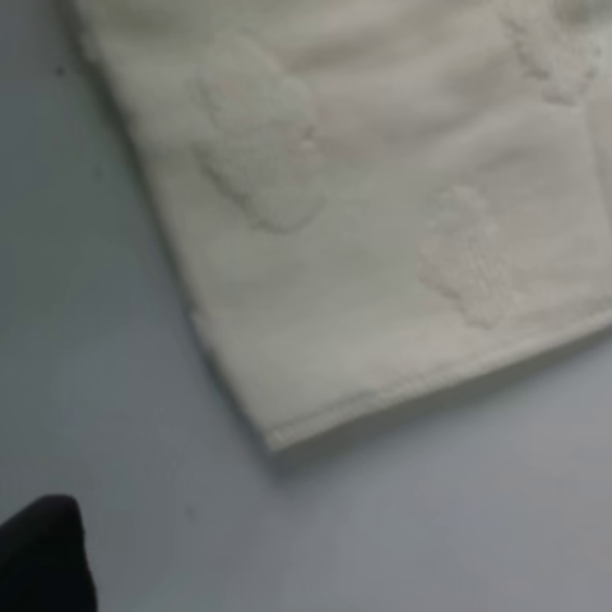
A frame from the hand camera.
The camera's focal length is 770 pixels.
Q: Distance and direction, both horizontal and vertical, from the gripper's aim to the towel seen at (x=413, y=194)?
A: right: 0.5 inches and up: 0.8 inches
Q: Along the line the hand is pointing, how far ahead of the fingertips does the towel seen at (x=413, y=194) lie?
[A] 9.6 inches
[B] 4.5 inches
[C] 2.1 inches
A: [B]
